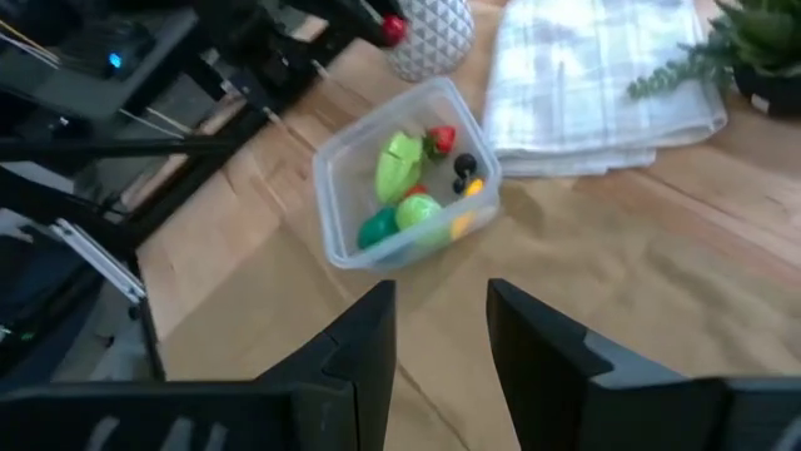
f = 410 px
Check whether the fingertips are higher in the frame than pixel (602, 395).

Yes.

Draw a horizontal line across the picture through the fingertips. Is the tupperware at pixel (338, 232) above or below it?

The tupperware at pixel (338, 232) appears above the fingertips in the picture.

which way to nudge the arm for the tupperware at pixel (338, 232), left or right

Left, judging by the image.

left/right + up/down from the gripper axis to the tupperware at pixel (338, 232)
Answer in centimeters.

It's 8 cm to the left and 9 cm down.

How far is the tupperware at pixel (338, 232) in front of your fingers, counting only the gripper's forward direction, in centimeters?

Roughly 27 cm.

